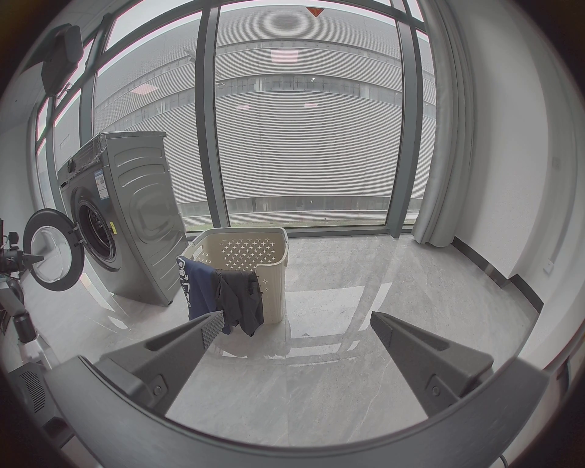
Q1. From where this photo was taken, how far away is the black garment at (240, 301)?
A1. 46.5 centimetres

Q2. the point at (320, 178) or the blue shirt at (194, 292) nearer to camera
A2. the blue shirt at (194, 292)

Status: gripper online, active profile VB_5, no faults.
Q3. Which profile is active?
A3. VB_5

Q4. Estimate the distance from the camera to the point at (311, 294).
A4. 78.3 centimetres

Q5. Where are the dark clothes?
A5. They are hanging over the rim of the beige basket.

Q6. Work out how far the laundry basket at (244, 250) is from the camera's viewpoint.
A6. 71.6 centimetres

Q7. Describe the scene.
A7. A bright room with a shiny grey tiled floor and tall windows faces a large building outside. A grey front-loading machine stands on the left with its round door open, near a beige basket with dark clothes over its rim. Two dark gripper jaws reach in from the bottom of the view.

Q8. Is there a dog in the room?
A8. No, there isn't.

